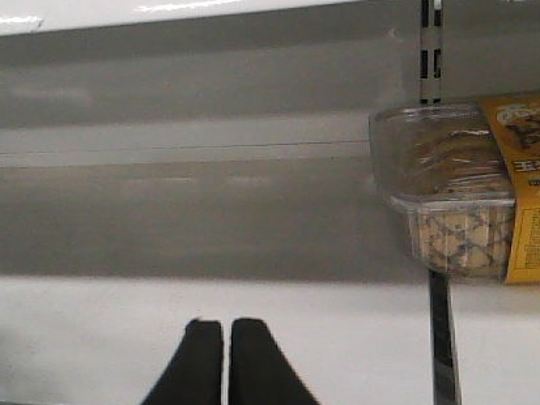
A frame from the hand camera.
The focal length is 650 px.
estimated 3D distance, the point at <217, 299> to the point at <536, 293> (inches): 9
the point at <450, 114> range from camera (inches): 21
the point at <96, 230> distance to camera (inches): 25
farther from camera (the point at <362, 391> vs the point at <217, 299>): point at <217, 299>
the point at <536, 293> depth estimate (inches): 19
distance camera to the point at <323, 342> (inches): 18
